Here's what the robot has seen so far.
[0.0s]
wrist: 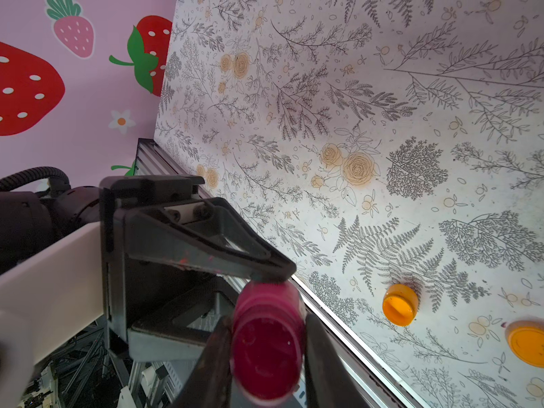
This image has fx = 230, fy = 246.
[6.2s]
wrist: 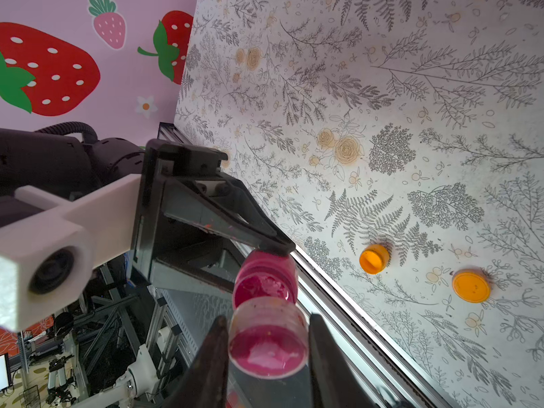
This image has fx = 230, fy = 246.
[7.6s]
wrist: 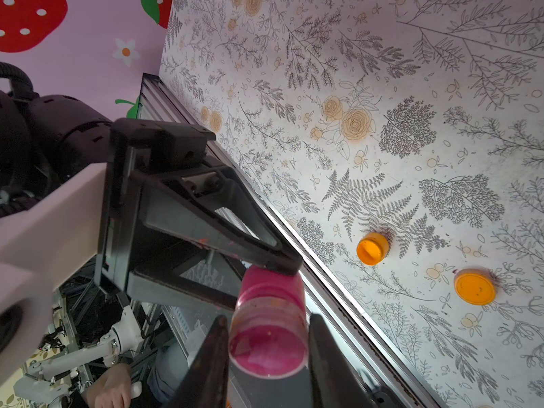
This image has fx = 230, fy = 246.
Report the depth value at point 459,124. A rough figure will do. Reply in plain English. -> That's 241 millimeters.
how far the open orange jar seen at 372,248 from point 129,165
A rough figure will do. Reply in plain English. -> About 274 millimeters, straight-line.
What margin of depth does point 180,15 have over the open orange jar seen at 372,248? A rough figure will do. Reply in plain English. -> My estimate is 202 millimeters.
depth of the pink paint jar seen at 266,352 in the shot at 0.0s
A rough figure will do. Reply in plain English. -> That's 84 millimeters.
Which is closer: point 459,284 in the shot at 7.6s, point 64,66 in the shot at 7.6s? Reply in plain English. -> Should be point 459,284 in the shot at 7.6s.
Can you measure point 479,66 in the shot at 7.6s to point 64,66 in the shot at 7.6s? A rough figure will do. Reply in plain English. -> They're about 747 millimeters apart.
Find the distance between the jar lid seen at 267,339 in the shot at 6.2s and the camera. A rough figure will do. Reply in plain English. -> That's 81 millimeters.
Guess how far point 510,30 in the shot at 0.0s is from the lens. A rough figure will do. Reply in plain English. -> 203 millimeters or so.
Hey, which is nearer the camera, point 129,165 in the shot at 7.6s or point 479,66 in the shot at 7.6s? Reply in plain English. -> Point 129,165 in the shot at 7.6s is the nearer one.
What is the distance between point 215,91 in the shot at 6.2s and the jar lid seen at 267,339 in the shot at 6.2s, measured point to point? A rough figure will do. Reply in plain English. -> Roughly 554 millimeters.
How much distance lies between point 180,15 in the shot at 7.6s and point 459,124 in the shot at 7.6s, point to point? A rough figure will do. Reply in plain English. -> About 561 millimeters apart.
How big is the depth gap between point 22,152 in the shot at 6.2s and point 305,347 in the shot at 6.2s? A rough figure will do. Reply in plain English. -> Approximately 59 millimeters.
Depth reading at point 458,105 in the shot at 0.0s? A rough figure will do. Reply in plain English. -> Close to 228 millimeters.
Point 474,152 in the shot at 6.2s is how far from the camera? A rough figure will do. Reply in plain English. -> 261 millimeters or so.
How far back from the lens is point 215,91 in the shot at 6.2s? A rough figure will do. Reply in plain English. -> It's roughly 532 millimeters from the lens.
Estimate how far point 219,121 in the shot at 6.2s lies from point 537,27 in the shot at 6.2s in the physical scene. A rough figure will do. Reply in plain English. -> About 493 millimeters, straight-line.
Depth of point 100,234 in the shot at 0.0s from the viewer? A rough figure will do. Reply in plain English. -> The depth is 124 millimeters.
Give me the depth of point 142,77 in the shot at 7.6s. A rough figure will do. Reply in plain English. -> It's roughly 625 millimeters from the lens.
